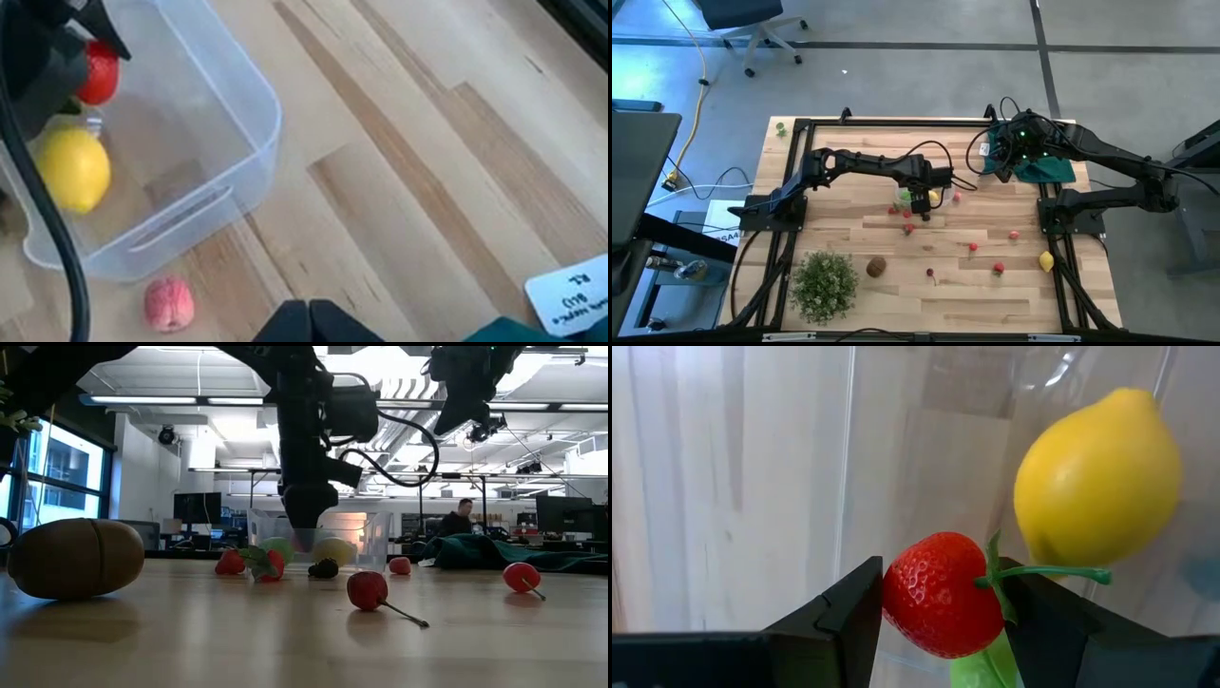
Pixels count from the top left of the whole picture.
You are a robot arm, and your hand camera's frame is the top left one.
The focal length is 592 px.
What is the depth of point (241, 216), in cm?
35.6
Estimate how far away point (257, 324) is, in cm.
33.6
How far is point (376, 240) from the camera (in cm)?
34.5
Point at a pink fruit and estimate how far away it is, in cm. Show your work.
Pixel: (170, 304)
Endpoints: (169, 277), (169, 332)
Size in the image = 332 - 277 = 55 px
Actual size ≈ 3.0 cm
Distance = focal length × actual size / size in the image = 592 × 3.0 / 55 = 32.3 cm
